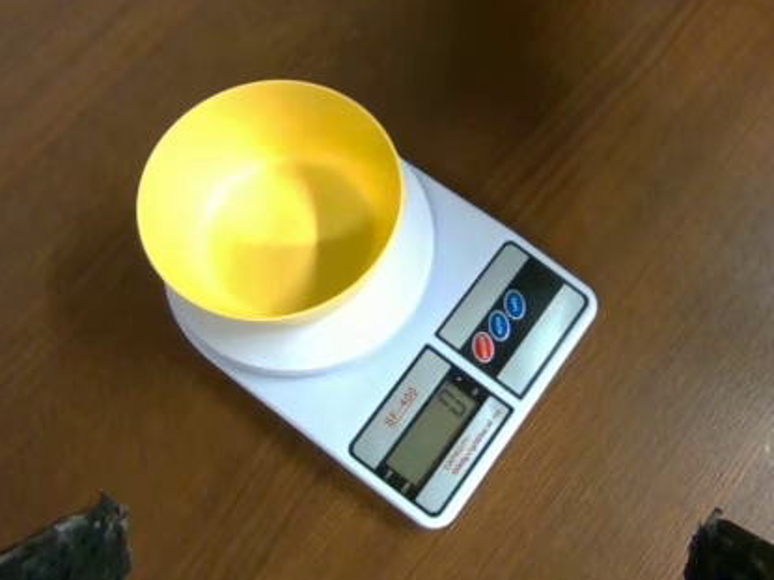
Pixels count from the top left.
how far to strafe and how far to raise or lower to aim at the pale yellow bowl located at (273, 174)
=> The move is 0.08 meters left and 0.01 meters up.
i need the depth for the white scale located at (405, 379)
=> Somewhere near 0.31 meters.
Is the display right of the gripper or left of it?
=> Right, that's it.
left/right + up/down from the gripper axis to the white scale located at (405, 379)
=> The sideways and vertical offset from the gripper's axis to the white scale located at (405, 379) is 0.01 meters left and 0.09 meters down.
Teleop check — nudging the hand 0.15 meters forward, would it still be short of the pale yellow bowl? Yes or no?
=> Yes
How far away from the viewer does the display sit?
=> The depth is 0.31 meters.
